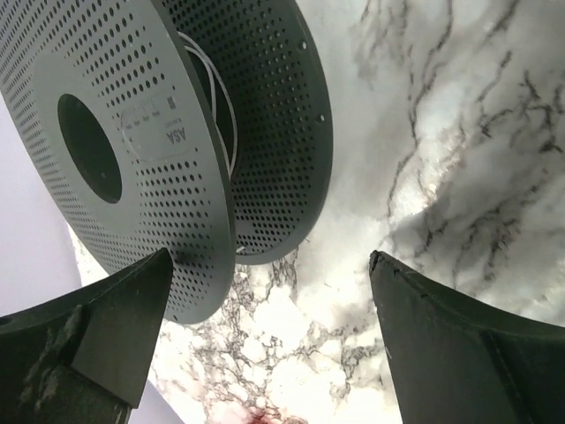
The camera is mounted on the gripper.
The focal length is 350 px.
How far must I translate sideways so my jaws align with the perforated flange at pixel (102,99) in centimetres? Answer: 6.4 to the left
What's the range from the camera to the perforated flange at pixel (102,99) in centimetres? Answer: 13.2
